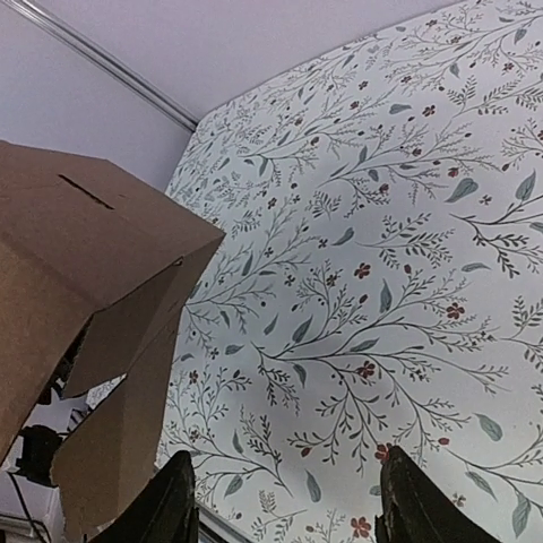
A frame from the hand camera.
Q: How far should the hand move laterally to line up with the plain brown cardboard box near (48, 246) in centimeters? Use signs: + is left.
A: 6.2
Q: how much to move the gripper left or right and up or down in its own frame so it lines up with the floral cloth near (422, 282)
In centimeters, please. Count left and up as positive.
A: [-11.9, -5.3]
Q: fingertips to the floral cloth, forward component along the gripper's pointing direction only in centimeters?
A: 21.6
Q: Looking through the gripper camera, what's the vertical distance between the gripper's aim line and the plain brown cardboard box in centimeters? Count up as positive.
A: 5.6
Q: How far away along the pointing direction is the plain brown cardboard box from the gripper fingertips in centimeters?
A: 1.9
